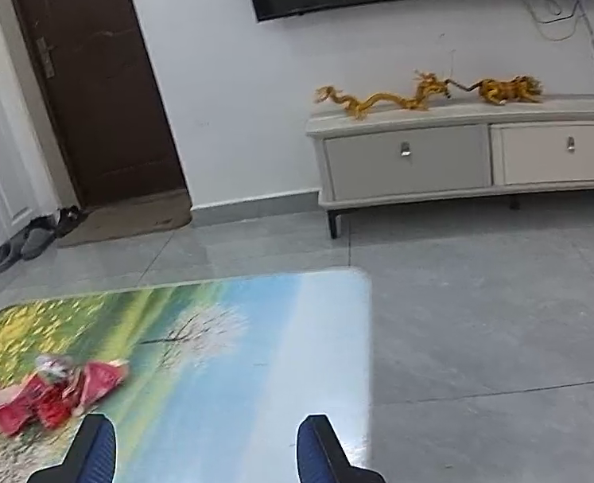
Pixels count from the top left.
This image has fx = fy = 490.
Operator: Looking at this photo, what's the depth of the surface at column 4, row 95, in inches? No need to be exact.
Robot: 94 in
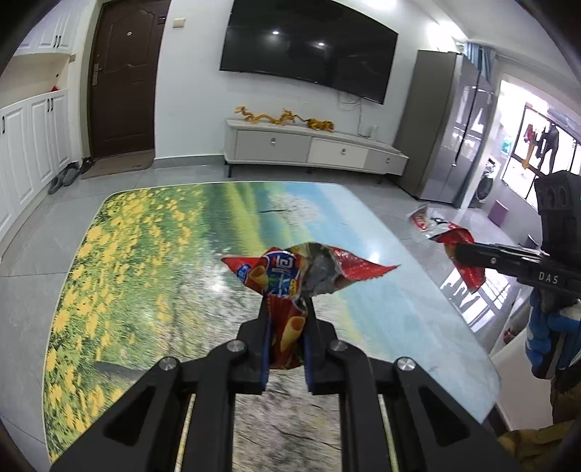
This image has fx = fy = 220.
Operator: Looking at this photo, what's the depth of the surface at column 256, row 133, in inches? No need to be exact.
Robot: 57 in
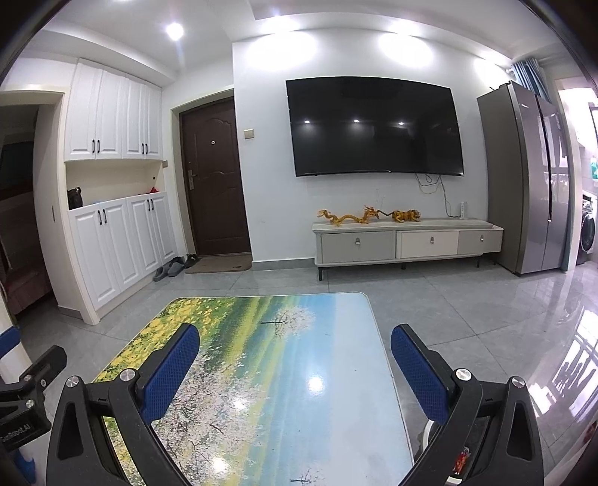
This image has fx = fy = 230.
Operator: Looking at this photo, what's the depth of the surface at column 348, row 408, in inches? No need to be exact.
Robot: 11 in
